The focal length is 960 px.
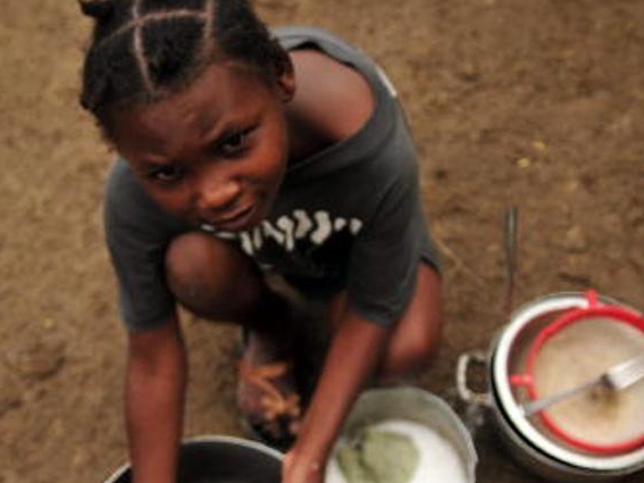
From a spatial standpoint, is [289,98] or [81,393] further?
[81,393]

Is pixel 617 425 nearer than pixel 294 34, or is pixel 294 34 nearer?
pixel 294 34

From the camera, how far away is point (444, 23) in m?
2.09

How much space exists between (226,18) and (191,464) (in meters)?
0.81

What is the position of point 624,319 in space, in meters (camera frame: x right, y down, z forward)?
(0.48, 0.12, 1.54)

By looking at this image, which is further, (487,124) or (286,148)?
(487,124)

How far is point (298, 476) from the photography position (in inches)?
51.8

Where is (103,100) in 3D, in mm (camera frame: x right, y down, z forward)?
(-216, -140, 941)

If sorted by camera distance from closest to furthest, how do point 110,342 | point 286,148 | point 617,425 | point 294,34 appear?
1. point 286,148
2. point 294,34
3. point 617,425
4. point 110,342

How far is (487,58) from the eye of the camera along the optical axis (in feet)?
6.67

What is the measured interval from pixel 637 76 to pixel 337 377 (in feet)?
3.29

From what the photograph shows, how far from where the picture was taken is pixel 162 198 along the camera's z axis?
103 centimetres

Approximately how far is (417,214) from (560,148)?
670 millimetres

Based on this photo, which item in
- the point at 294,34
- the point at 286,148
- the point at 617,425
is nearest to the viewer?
the point at 286,148

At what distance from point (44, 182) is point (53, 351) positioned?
0.40 meters

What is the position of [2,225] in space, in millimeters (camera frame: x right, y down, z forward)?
(-659, -33, 1944)

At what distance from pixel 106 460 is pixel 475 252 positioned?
78cm

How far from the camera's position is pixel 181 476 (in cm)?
155

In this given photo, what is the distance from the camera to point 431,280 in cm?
153

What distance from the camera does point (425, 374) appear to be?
172cm

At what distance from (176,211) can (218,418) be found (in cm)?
76

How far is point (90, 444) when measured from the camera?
1.70 meters

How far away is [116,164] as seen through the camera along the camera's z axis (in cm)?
128
